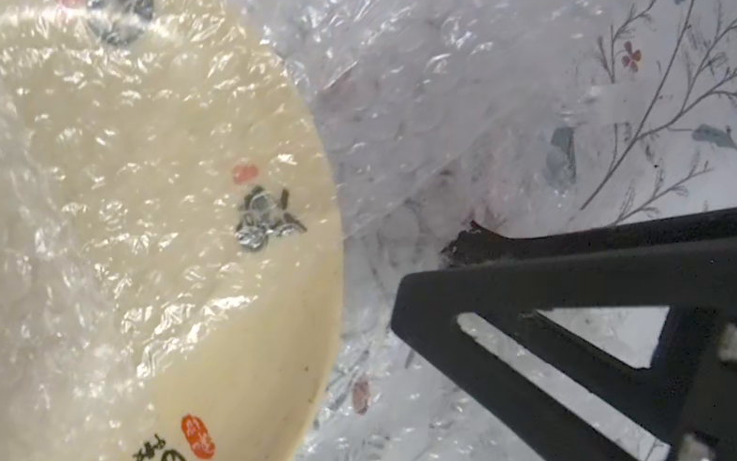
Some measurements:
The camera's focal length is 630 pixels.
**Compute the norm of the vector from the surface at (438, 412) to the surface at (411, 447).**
1.5 centimetres.

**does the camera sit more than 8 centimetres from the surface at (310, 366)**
Yep.

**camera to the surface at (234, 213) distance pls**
17.7 centimetres.

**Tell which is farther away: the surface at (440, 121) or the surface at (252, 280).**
The surface at (440, 121).

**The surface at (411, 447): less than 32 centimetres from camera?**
Yep.

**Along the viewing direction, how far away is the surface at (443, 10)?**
24.2 centimetres.

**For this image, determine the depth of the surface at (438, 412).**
22.7 centimetres.

